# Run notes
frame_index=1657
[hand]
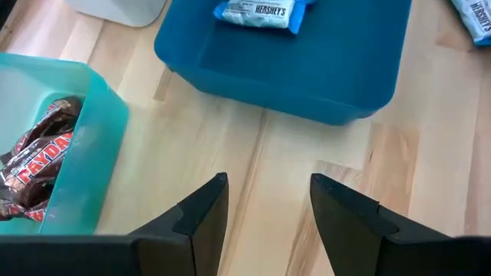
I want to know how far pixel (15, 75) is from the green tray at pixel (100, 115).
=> 11.2 centimetres.
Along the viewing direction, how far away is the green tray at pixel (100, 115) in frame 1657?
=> 21.4 centimetres.
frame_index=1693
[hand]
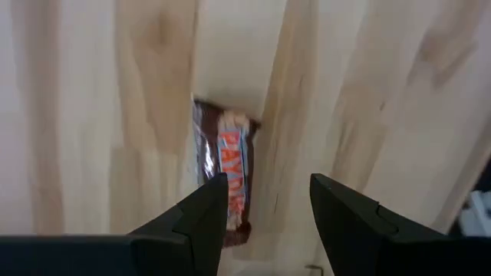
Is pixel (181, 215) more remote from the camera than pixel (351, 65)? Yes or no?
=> No.
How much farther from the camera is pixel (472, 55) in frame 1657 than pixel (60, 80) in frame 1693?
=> 10.3 centimetres.
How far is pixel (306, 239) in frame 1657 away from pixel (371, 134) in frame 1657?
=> 11.3 centimetres.
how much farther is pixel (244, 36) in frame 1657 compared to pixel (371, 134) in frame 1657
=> 3.6 centimetres.
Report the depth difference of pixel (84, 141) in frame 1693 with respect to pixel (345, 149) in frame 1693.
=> -3.4 centimetres.
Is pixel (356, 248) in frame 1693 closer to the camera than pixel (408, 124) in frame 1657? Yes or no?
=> Yes.
